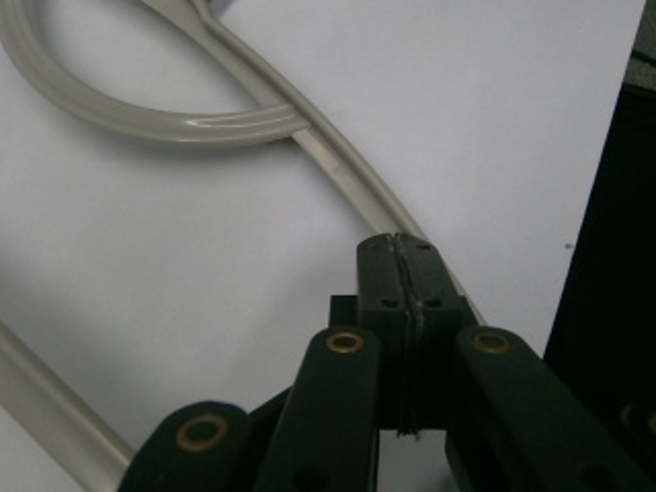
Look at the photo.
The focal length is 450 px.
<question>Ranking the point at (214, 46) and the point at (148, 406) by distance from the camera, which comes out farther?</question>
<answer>point at (214, 46)</answer>
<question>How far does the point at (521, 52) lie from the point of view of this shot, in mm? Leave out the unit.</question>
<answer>129</answer>
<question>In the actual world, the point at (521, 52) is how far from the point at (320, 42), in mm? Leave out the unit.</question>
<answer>60</answer>
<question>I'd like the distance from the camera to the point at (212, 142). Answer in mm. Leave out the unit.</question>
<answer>122</answer>
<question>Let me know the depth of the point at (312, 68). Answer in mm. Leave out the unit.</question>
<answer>133</answer>
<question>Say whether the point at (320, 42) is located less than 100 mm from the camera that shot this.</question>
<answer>No</answer>
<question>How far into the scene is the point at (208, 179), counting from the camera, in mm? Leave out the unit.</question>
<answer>125</answer>
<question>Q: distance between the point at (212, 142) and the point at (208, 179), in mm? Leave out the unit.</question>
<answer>10</answer>
